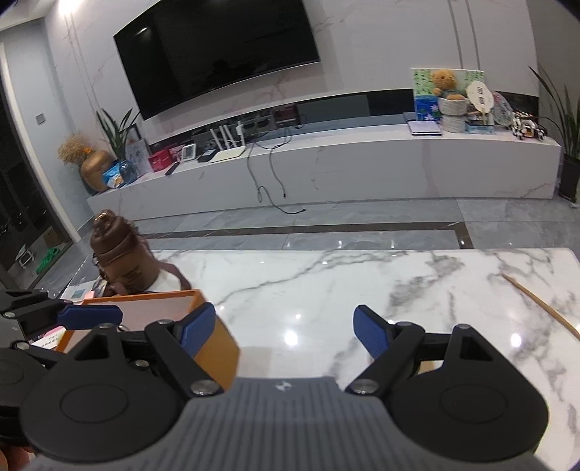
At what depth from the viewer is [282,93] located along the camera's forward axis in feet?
4.25

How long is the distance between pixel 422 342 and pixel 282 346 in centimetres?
26.0

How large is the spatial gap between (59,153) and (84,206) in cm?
61.6

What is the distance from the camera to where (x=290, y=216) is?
1.35 meters

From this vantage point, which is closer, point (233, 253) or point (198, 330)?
point (198, 330)

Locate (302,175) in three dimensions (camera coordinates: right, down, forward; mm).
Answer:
(82, -337, 1300)

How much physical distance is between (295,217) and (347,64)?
0.83 meters

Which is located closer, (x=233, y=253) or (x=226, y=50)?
(x=233, y=253)

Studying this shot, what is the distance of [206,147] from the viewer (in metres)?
1.60

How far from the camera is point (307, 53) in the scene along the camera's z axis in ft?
3.37

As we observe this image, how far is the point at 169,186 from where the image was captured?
5.234 feet

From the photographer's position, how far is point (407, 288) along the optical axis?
33.7cm

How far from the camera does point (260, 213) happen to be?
1453 mm

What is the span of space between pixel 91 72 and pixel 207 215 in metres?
1.59

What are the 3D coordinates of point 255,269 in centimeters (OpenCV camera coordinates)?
(-4.9, 4.3, 45.3)

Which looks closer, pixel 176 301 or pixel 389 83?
pixel 176 301

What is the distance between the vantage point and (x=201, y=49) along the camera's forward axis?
111.5 centimetres
